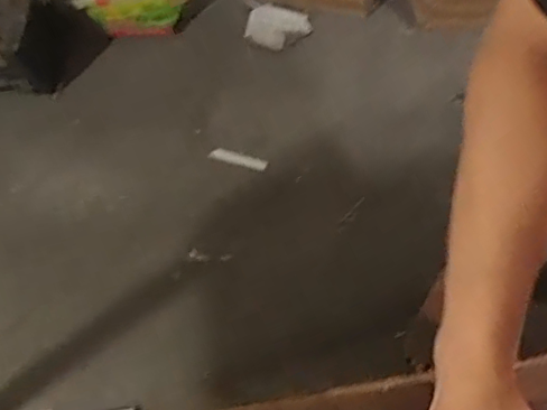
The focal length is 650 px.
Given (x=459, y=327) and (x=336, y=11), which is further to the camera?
(x=336, y=11)

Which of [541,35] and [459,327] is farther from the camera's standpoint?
[459,327]

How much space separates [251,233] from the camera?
1400mm

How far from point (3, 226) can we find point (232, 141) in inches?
22.86

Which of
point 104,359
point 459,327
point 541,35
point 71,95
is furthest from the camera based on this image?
point 71,95

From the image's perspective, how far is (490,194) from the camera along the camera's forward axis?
1.317ft

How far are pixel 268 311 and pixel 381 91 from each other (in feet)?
1.844

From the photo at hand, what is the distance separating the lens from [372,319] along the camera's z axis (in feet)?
4.739

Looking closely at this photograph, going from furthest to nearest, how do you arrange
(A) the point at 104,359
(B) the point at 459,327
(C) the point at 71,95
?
(C) the point at 71,95 → (A) the point at 104,359 → (B) the point at 459,327

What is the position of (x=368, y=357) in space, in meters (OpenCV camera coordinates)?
(0.206, 0.330, 1.392)

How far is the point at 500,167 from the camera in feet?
1.305

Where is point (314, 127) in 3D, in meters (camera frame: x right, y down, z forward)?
(0.093, -0.174, 1.453)

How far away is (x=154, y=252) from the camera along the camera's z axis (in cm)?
140.2

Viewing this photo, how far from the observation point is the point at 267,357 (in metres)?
1.412

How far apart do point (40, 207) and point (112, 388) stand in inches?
19.90

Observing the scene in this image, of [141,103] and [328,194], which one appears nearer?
[328,194]

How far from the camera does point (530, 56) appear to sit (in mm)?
375

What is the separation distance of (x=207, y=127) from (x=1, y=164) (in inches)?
18.56

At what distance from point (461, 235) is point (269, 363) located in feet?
3.441

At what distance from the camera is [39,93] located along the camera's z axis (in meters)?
1.509

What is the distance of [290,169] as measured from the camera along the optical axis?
1.424 m

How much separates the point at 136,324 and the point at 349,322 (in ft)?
1.501

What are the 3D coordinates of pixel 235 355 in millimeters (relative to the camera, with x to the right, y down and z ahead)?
(-78, 325, 1420)
